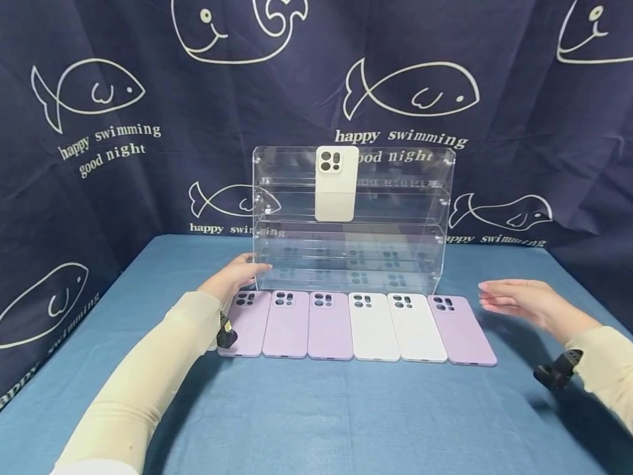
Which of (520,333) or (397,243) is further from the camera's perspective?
(397,243)

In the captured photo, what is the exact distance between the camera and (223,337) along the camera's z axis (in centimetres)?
47.6

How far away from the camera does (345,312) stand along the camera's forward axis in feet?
1.93

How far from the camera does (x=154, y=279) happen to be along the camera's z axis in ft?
2.21

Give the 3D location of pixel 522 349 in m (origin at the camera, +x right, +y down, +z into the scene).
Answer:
(0.343, 0.209, 0.542)

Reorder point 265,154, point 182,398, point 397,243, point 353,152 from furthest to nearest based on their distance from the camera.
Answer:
point 265,154 > point 397,243 > point 353,152 > point 182,398

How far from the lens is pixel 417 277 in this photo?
67.3cm

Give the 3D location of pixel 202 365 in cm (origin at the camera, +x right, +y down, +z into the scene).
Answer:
(-18.6, 23.2, 49.4)

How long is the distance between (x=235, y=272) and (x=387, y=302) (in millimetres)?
299

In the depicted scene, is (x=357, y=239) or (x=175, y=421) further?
(x=357, y=239)

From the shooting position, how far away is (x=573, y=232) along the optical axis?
0.71 metres

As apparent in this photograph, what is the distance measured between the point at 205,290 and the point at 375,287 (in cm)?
33.9

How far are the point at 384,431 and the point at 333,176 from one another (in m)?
0.44

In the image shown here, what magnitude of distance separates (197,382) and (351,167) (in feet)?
1.54

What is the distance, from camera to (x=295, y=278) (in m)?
0.66

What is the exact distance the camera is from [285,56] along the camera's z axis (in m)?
0.53

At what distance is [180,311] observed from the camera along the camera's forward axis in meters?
0.42

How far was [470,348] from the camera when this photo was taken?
1.745ft

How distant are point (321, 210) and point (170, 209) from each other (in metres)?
0.43

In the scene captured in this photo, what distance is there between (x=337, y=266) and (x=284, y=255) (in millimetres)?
124

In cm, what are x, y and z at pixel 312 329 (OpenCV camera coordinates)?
(-0.8, 18.2, 55.3)

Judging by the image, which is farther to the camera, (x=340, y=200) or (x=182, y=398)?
(x=340, y=200)

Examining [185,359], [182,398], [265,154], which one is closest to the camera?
[185,359]
